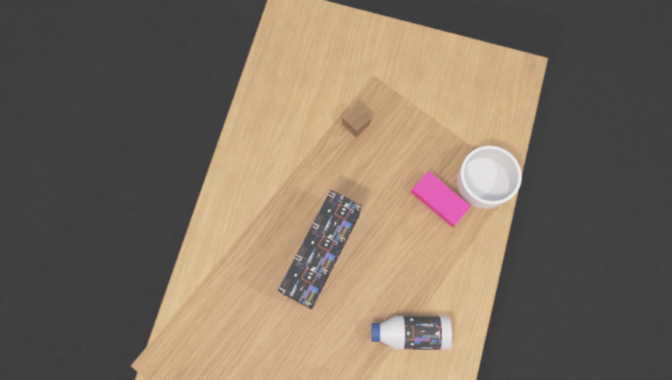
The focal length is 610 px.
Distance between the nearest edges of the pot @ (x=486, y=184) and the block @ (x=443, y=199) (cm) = 0.7
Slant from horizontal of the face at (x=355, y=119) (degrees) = 0
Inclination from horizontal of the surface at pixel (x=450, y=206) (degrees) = 0
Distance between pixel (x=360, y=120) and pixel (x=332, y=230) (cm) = 22.1
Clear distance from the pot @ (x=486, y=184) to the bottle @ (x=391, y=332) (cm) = 19.5
